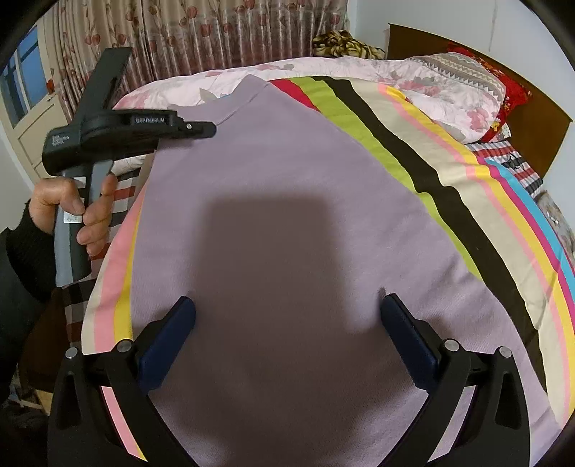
<question>Pick the farther one: the spot at pixel <198, 254> or the spot at pixel <304, 183>.</question>
<answer>spot at pixel <304, 183></answer>
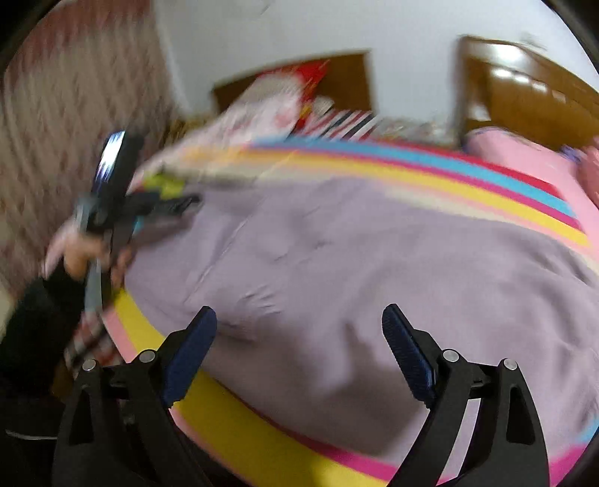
<question>Pick the farther one: the spot at pixel <250, 248> or the spot at pixel <324, 113>.</question>
<answer>spot at pixel <324, 113></answer>
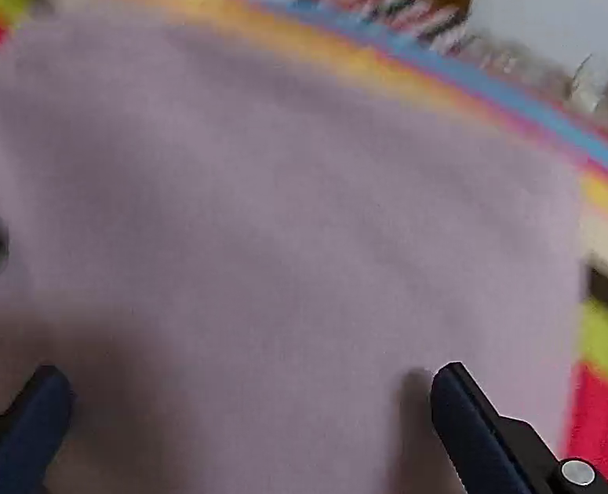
<question>Pick the farther one: the spot at pixel <520, 440> or the spot at pixel <1, 247>.</question>
<answer>spot at pixel <1, 247></answer>
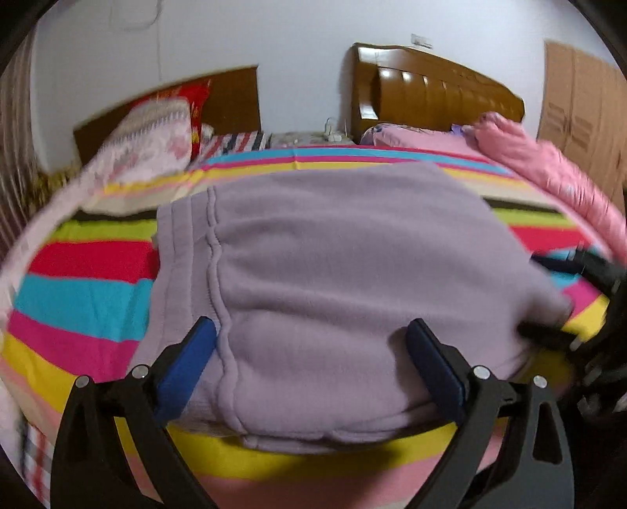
<question>Pick the farther one: the spot at pixel <491, 128> or the spot at pixel <189, 274>.</question>
<answer>spot at pixel <491, 128></answer>
